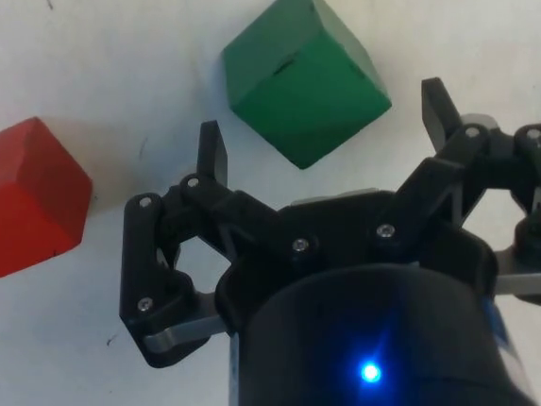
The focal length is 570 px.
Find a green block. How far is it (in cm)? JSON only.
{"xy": [305, 84], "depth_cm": 22.3}
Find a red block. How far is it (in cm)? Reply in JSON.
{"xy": [13, 195], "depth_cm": 25.1}
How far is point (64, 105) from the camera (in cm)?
28.1
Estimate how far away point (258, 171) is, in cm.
31.8
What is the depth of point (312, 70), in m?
0.219
